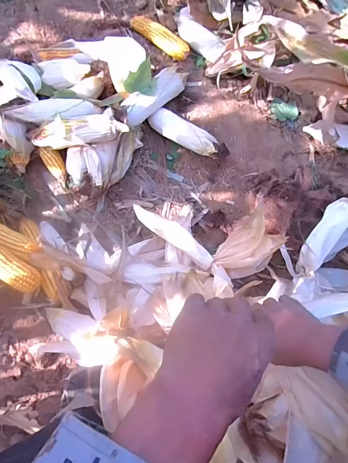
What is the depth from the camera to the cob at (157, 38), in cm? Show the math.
Edge pixels: (134, 17), (187, 56)
Actual size across the line of sight ~ 18.3 cm
Apparent size = sqrt((187 - 134)**2 + (56 - 17)**2) = 66 px
Focal length ~ 340 px
Depth = focal length * actual size / apparent size = 340 * 18.3 / 66 = 94.3 cm
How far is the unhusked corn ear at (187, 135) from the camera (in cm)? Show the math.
Edge pixels: (151, 115), (217, 152)
Actual size across the line of sight ~ 18.7 cm
Apparent size = sqrt((217 - 151)**2 + (152 - 115)**2) = 76 px
Depth = focal length * actual size / apparent size = 340 * 18.7 / 76 = 83.7 cm
